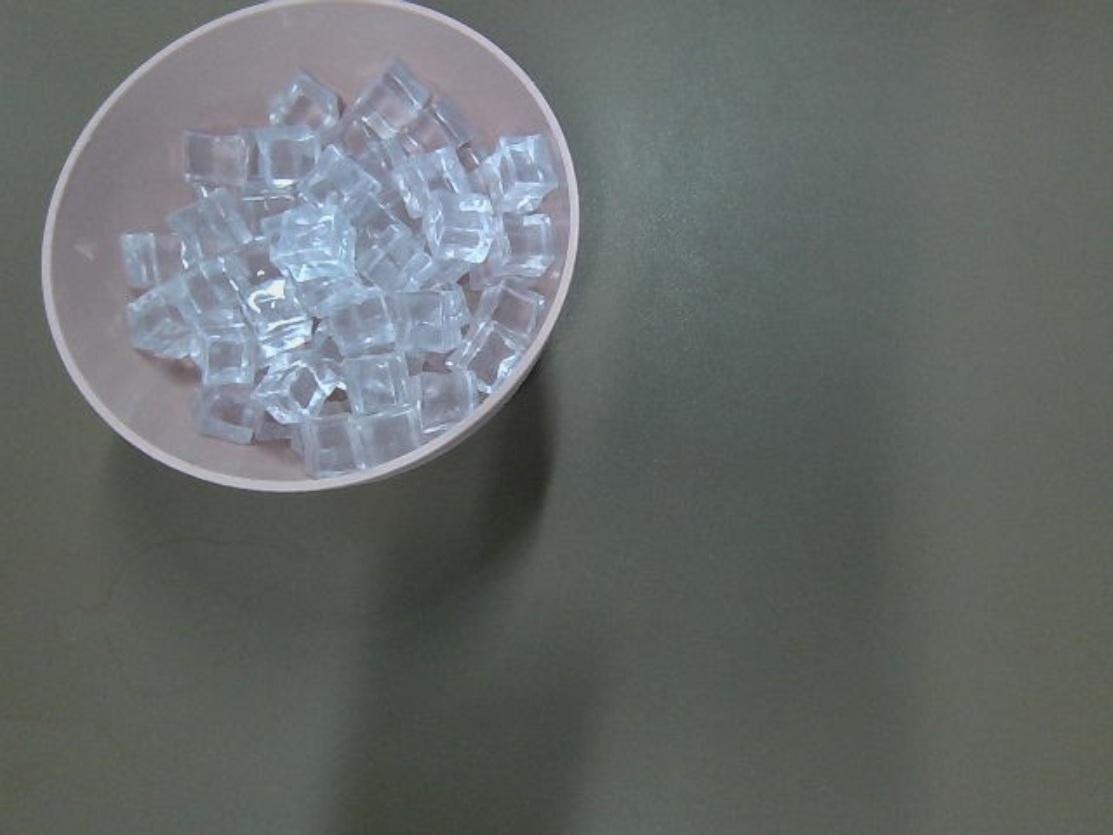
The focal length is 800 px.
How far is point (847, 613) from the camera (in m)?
0.348
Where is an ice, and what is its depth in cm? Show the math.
Position in the image: (458, 221)
Edges: (423, 225), (494, 229)
Span in the image = sqrt((494 - 423)^2 + (229 - 225)^2) = 71 px
True span ≈ 3.0 cm
Depth = focal length * true span / span in the image = 800 * 3.0 / 71 = 33.8 cm
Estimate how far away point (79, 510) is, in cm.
37.3
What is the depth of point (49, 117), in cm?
42.7
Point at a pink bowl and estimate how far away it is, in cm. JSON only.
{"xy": [211, 79], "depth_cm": 33.5}
